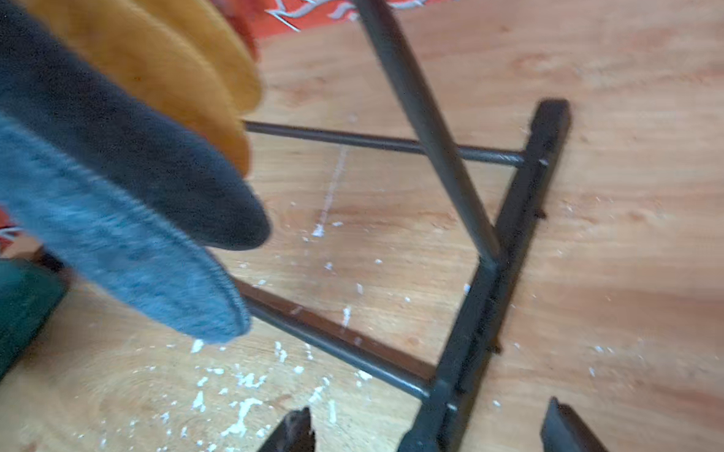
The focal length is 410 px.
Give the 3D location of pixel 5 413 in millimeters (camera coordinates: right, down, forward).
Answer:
(-346, 170, 486)

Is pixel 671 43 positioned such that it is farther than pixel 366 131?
No

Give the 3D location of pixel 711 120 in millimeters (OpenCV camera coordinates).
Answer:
(269, -75, 273)

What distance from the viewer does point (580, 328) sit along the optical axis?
0.25 metres

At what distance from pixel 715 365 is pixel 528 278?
0.12 metres

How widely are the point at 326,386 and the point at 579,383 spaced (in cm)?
17.8

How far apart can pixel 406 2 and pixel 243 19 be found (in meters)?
0.43

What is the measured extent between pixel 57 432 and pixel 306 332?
0.866 ft

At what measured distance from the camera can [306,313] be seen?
36.9cm

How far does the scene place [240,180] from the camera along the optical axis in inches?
8.45

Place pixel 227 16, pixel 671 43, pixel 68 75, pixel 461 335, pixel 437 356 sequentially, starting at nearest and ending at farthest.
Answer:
pixel 68 75, pixel 227 16, pixel 461 335, pixel 437 356, pixel 671 43

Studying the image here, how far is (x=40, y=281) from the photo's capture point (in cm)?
54.0

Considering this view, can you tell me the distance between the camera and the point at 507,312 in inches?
11.02

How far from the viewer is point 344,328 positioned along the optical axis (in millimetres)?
341

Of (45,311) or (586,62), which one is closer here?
(586,62)

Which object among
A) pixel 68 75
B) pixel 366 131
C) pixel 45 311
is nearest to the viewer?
pixel 68 75

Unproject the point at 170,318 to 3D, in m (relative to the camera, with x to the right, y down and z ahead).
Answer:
(-0.089, 0.040, 0.219)

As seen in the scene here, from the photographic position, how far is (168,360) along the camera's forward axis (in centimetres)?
41.6

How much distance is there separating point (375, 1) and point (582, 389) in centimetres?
22.7

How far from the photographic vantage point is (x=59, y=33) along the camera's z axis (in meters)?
0.18

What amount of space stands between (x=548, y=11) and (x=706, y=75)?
191 mm

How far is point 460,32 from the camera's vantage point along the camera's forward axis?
485 millimetres

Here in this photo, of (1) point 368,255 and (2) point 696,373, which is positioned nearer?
(2) point 696,373
